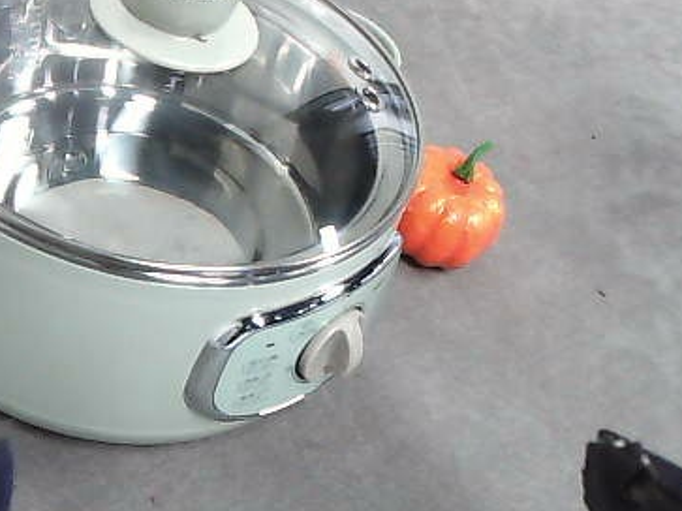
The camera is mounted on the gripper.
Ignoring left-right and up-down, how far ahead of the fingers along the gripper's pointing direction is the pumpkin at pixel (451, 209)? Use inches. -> 15.4 inches.
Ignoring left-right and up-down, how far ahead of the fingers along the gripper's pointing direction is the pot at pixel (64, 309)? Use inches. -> 7.2 inches.
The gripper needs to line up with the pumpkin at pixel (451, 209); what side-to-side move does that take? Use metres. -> Right 0.091 metres.
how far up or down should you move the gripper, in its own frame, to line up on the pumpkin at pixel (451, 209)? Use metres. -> Down 0.064 metres.
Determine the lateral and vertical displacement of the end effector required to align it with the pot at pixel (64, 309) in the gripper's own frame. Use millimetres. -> Left 89 millimetres and down 47 millimetres.
